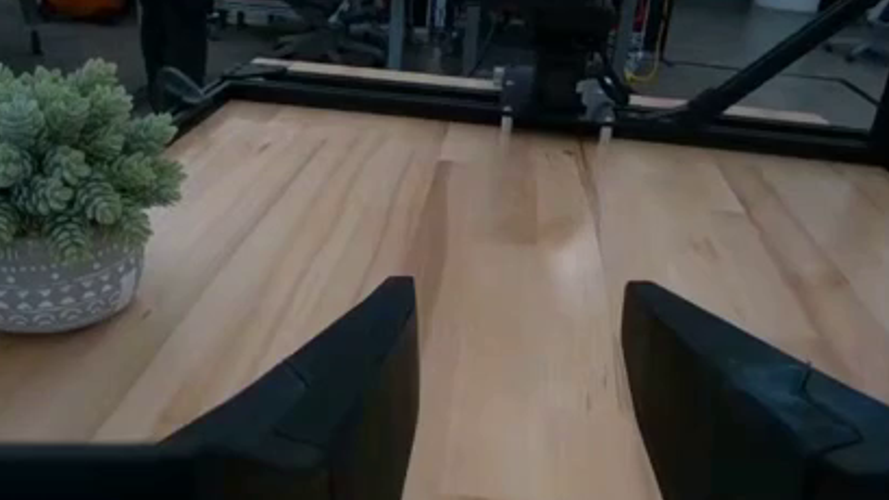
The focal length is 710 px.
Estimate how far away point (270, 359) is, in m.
0.387
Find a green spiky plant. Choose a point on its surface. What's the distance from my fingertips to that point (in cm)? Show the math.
Where the fingertips would meet: at (537, 320), depth: about 11.0 cm
Green spiky plant: at (16, 157), depth: about 32.8 cm
Forward = object depth - fingertip depth = 32.8 - 11.0 = 21.8 cm
Right of the fingertips: about -22.4 cm
Down from the fingertips: about -3.7 cm
Distance = sqrt(forward^2 + right^2 + down^2) = sqrt(21.8^2 + (-22.4)^2 + (-3.7)^2) = 31.5 cm
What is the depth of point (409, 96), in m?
0.809
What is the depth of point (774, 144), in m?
0.774
